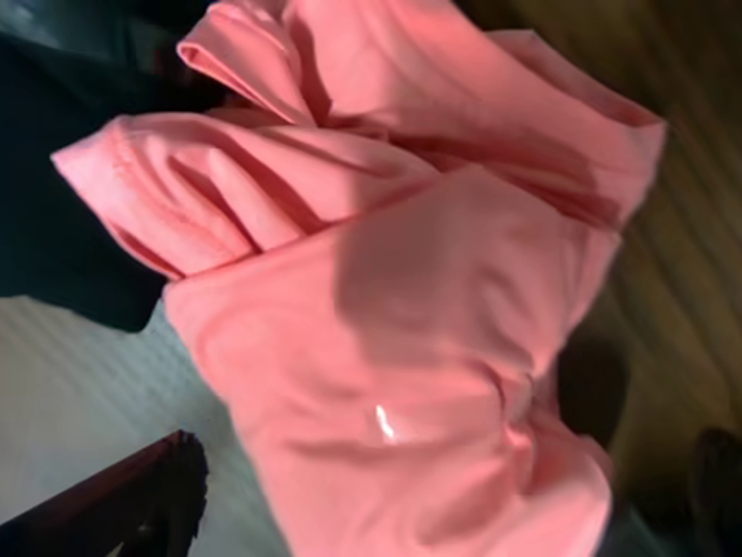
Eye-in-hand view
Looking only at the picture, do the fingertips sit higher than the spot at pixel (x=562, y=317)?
No
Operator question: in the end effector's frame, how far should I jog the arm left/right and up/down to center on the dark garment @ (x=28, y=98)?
Left 4.2 inches and up 2.3 inches
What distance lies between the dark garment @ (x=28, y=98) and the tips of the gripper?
Roughly 5.4 inches
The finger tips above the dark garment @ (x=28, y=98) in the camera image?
No
